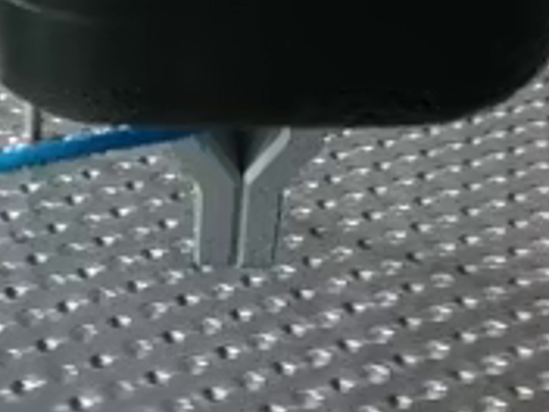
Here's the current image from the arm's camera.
[request] what depth is point x=14, y=294 at
Reply in plain English.
[reply] Its depth is about 33.8 cm.
[request] Report the depth value at point x=538, y=145. Reply in plain English.
[reply] Roughly 48.3 cm.
[request] Estimate the camera's range to point x=79, y=326. Reply in plain English.
[reply] The depth is 32.9 cm.
[request] Taking point x=4, y=251 as the closer one, how much farther is point x=460, y=216? Reply in plain English.
[reply] Something like 6.9 cm.
[request] I want to know how far point x=325, y=332 is from the camera. Reply in plain English.
[reply] Point x=325, y=332 sits about 35.0 cm away.
[request] Tell me the distance between the camera and point x=400, y=357. Reply in plain English.
[reply] Looks like 34.9 cm.
[request] Roughly how far is point x=14, y=294 from point x=325, y=332 in the actual scene? Reply in plain English.
[reply] That's roughly 11.5 cm.
